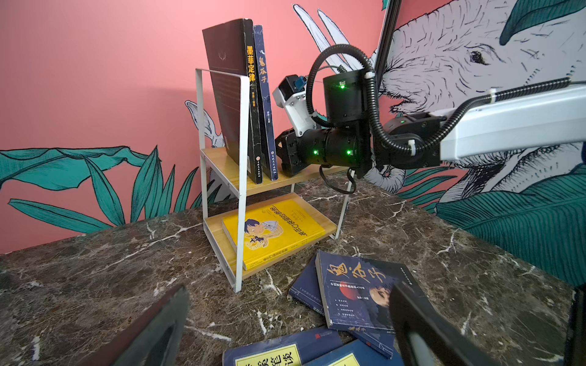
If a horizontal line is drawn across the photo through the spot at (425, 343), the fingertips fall above it.
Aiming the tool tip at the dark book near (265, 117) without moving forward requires 1.1 inches to the left and 1.0 inches up.
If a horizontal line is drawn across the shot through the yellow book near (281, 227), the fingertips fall below it.
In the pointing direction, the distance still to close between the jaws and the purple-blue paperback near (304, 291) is 8.0 inches.
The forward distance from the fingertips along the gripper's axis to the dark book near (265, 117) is 9.5 inches.
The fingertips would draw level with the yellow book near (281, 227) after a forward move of 13.1 inches.
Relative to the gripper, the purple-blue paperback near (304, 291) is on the right.
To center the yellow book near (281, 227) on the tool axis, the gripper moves 0.3 inches to the left and 9.4 inches down.
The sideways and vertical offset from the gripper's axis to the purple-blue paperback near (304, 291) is 1.5 inches to the right and 11.0 inches down.
